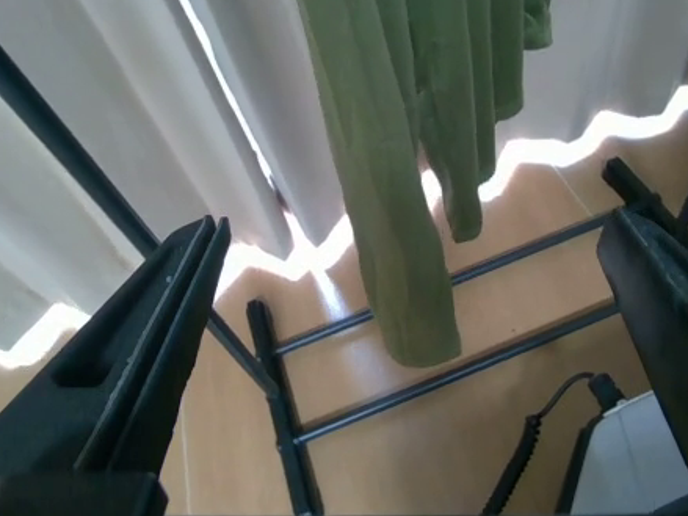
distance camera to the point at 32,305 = 86 centimeters
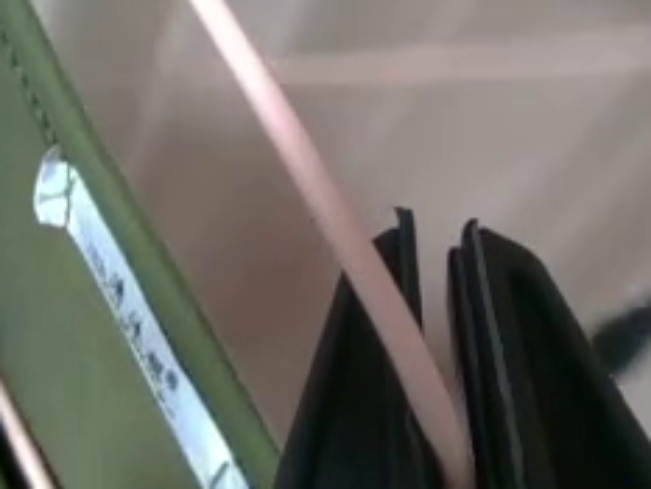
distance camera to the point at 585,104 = 67 centimeters
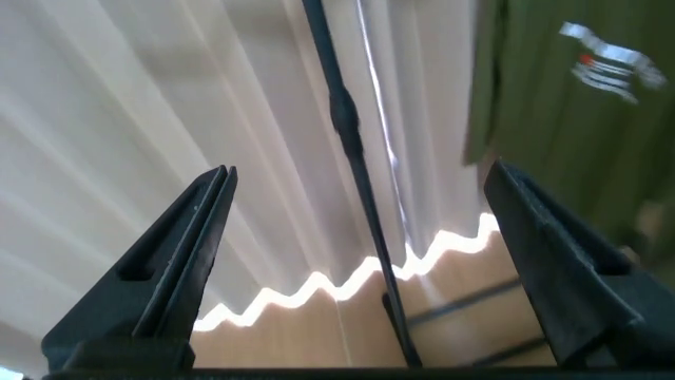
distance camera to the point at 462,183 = 85 centimeters
